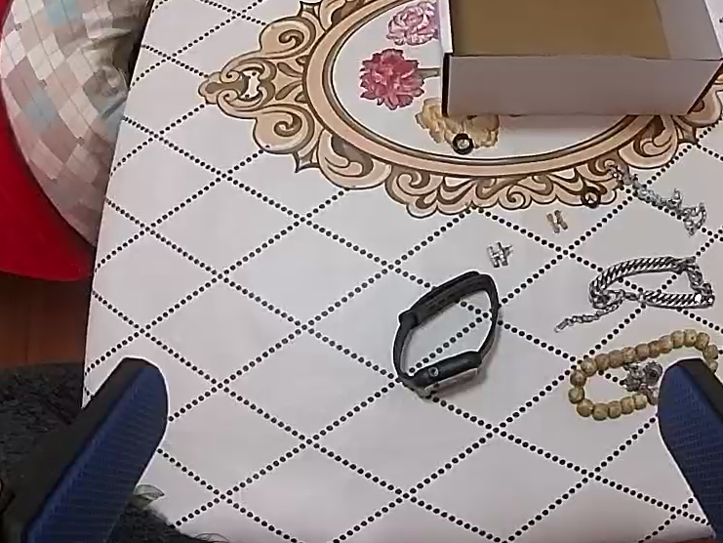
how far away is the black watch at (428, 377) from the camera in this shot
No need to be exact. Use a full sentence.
Looking through the camera, the black watch at (428, 377) is about 298 mm away.

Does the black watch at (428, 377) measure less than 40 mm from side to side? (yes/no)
no

